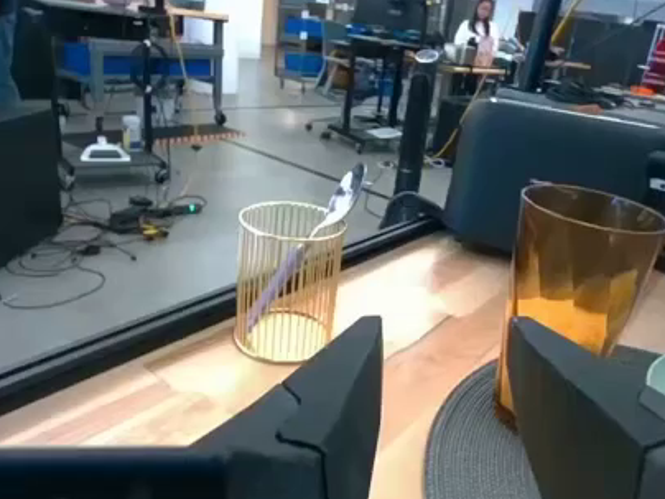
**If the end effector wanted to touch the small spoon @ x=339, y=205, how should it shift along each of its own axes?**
Left: 5.5 centimeters, down: 5.3 centimeters, forward: 29.3 centimeters

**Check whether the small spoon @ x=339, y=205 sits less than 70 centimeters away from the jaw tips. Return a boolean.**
True

